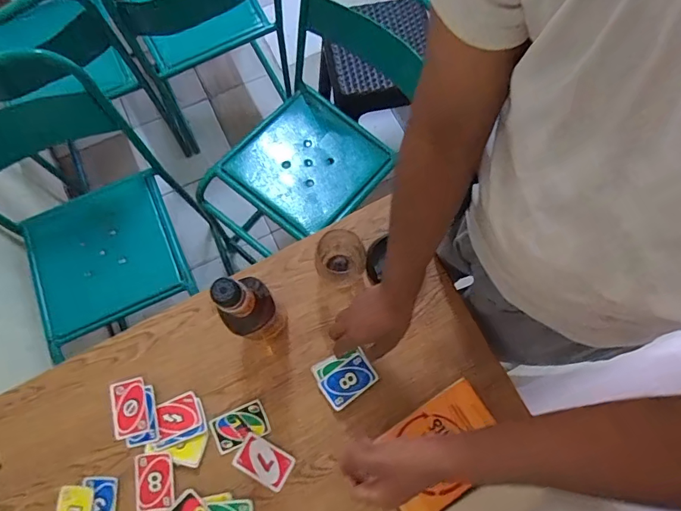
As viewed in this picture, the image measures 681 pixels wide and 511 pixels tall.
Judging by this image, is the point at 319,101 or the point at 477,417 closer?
the point at 477,417

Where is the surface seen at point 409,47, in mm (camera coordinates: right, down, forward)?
(178, -538, 1124)

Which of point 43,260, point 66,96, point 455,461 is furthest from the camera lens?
point 43,260

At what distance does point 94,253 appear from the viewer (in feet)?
3.32

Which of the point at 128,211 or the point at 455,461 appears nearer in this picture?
the point at 455,461

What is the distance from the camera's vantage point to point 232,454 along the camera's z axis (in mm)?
673

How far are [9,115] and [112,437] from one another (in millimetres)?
639

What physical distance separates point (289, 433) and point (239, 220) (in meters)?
0.89

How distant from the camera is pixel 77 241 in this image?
39.69 inches

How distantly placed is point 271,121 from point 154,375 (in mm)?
684

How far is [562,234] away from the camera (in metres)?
0.35

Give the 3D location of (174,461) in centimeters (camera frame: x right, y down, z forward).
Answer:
(-25.4, 31.5, 66.3)

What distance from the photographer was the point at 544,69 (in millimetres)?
265

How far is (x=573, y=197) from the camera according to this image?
310 millimetres

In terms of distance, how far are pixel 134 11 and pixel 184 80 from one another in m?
0.54

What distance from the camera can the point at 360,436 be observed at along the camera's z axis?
0.69 meters

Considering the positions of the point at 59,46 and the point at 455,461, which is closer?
the point at 455,461

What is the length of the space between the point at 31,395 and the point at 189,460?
27.8cm

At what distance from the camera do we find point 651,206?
0.25 metres

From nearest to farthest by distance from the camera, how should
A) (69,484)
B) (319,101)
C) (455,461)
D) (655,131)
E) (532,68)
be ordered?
1. (655,131)
2. (532,68)
3. (455,461)
4. (69,484)
5. (319,101)

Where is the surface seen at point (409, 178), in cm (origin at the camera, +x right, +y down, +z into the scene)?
(7.4, -8.3, 47.0)

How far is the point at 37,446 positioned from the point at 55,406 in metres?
0.06

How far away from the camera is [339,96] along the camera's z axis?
1149mm
